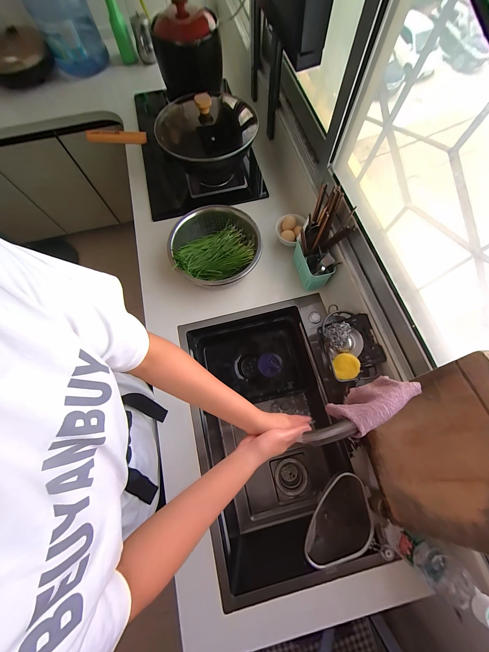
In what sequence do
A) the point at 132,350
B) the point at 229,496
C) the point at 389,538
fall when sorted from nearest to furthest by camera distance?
the point at 132,350 → the point at 229,496 → the point at 389,538

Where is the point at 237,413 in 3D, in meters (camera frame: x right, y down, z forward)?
(-0.013, 0.159, 0.411)

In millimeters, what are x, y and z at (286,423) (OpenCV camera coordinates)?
(78, 180, 423)

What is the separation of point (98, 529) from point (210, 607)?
0.538m

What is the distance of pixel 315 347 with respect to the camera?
0.777m

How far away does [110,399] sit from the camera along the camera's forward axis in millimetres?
280

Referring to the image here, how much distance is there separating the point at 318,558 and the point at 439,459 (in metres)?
0.393

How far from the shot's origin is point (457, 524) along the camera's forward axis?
0.356 metres

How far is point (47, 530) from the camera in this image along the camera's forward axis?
193 millimetres

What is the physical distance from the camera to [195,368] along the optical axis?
0.407 meters

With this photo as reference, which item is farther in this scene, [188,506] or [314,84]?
[314,84]

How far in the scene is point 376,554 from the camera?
521mm

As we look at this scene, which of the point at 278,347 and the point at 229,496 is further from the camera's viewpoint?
the point at 278,347

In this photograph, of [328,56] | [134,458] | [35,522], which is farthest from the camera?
[328,56]

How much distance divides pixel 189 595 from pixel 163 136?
1347 mm

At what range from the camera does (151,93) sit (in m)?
1.153

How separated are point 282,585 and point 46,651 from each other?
521mm

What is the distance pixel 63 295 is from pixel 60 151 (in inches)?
65.47

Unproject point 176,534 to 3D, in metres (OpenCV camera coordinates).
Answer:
(-0.097, 0.298, 0.326)

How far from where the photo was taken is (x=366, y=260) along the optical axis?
0.551m

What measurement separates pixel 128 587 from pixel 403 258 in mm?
854

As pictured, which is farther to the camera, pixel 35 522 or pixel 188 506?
pixel 188 506

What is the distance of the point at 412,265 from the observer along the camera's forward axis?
2.018ft
